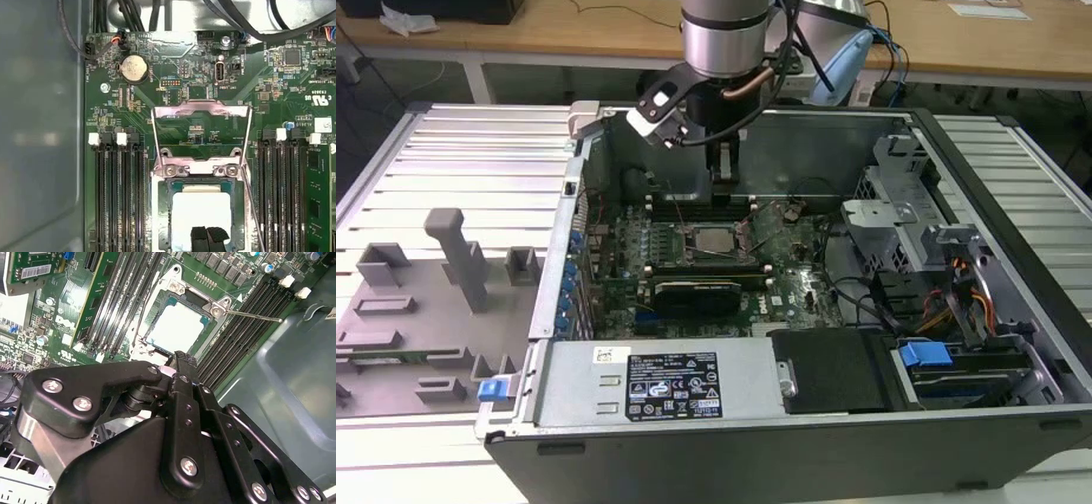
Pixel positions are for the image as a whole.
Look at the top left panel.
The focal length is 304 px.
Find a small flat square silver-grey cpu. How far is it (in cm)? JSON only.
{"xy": [201, 217], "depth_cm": 22.3}
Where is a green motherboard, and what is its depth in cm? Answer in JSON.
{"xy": [304, 83], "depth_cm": 23.3}
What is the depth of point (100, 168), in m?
0.23
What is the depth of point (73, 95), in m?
0.22
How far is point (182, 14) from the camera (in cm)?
25.2
